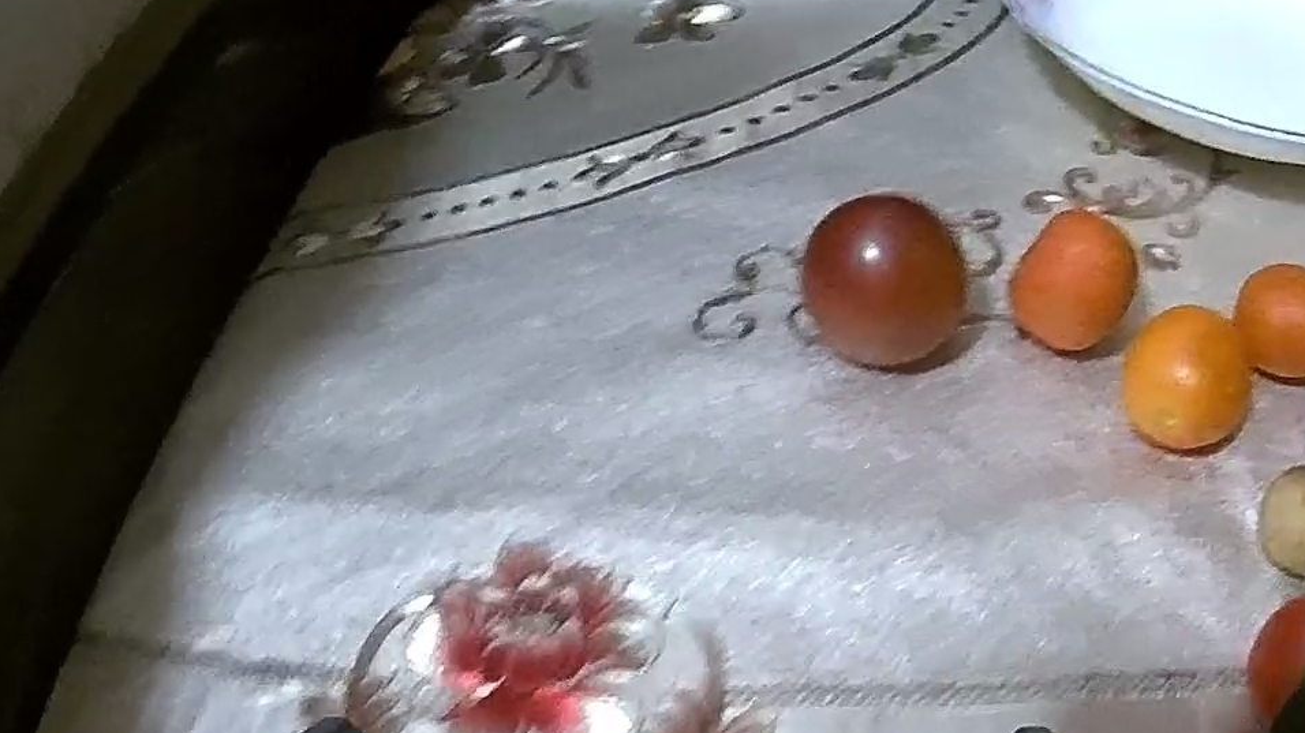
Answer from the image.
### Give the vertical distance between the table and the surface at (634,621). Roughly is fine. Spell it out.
Zero centimetres.

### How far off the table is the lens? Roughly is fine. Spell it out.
Eighteen centimetres.

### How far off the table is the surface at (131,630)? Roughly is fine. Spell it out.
Zero centimetres.

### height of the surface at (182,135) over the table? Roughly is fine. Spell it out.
Five centimetres.

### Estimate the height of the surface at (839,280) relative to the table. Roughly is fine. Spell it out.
Three centimetres.

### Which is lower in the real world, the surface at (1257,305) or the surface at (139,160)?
The surface at (1257,305).

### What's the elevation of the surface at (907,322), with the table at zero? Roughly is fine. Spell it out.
Two centimetres.

